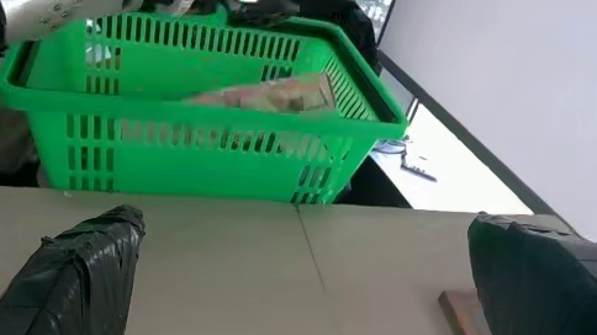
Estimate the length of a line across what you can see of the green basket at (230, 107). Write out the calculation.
Real size ~ 39.6 cm
Endpoints: (2, 96), (403, 116)
Apparent size = sqrt((403 - 2)**2 + (116 - 96)**2) = 401 px
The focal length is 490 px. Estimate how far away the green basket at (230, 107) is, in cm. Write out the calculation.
Depth = focal length * real size / apparent size = 490 * 39.6 / 401 = 48.4 cm
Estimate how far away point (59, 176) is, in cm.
48.8
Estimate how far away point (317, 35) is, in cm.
74.5
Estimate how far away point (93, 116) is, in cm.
43.8
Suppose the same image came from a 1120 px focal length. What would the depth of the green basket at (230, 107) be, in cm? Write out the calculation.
Depth = focal length * real size / apparent size = 1120 * 39.6 / 401 = 110.6 cm
